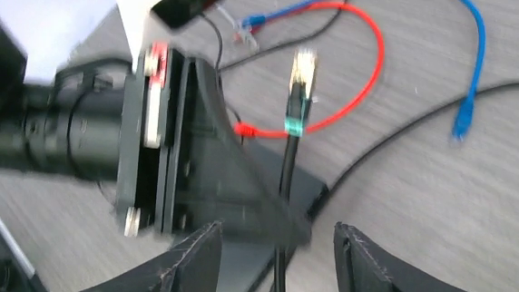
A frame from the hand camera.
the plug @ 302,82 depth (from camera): 185 mm
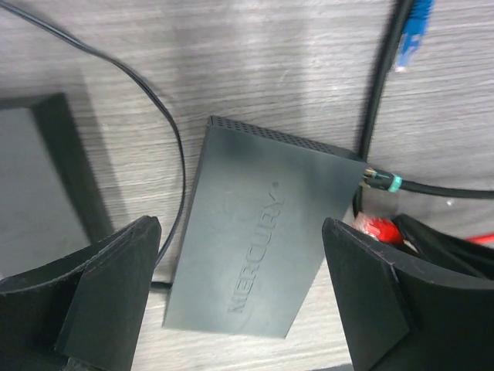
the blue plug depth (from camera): 165 mm
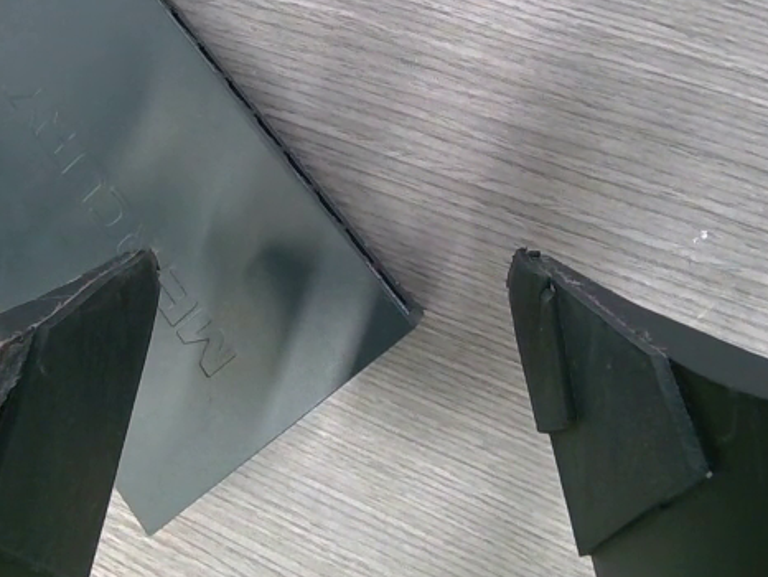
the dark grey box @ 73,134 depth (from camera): 191 mm
